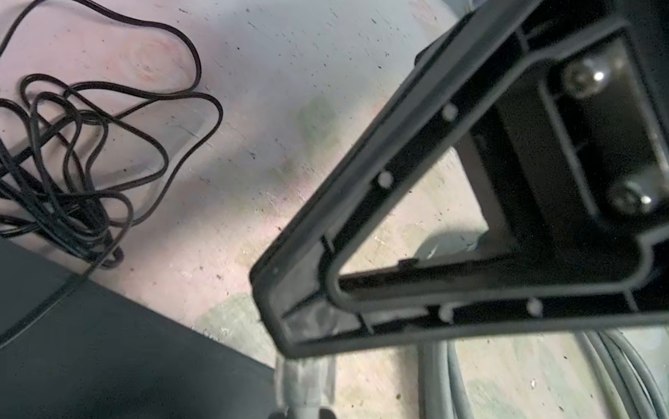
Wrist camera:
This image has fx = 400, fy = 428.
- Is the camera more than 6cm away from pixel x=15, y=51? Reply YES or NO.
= YES
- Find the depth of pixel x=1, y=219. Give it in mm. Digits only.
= 119
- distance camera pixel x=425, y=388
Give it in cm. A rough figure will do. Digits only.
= 19
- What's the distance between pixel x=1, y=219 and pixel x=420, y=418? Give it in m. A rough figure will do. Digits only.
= 0.18
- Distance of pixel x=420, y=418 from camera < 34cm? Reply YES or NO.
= YES
